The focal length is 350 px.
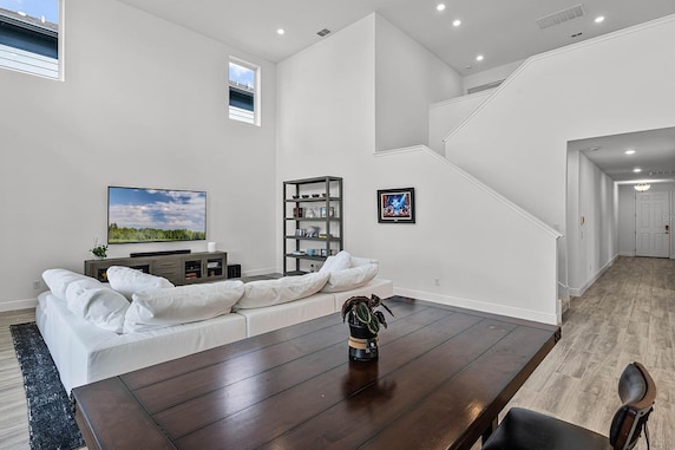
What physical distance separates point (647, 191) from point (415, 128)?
29.1 feet

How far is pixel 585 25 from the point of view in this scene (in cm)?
655

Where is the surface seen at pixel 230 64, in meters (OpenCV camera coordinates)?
(-2.27, -3.41, 7.22)

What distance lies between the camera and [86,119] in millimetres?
5274

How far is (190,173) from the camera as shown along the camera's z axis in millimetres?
6491

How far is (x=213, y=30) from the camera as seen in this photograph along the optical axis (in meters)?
6.47

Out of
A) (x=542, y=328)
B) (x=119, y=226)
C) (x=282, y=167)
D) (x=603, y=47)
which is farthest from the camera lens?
(x=282, y=167)

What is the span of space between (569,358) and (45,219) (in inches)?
265

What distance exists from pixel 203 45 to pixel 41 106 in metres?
3.01

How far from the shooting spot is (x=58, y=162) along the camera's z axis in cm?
503

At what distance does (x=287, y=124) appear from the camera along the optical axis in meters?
7.74

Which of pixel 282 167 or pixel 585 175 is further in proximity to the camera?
pixel 282 167

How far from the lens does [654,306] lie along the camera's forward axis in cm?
524

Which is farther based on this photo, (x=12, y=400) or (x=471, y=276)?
(x=471, y=276)

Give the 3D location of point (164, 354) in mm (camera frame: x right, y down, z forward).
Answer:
(-1031, 770, 2057)

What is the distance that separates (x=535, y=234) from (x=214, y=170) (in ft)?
18.5

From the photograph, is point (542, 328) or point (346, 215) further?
point (346, 215)

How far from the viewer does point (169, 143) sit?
6.18m

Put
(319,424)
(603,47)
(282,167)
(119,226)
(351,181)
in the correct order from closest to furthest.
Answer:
(319,424) → (603,47) → (119,226) → (351,181) → (282,167)

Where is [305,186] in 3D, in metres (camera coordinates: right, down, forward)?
(-0.71, -0.86, 7.53)

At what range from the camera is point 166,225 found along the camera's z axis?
612cm

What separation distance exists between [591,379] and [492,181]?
3317 mm

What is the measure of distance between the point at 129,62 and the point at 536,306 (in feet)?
23.7
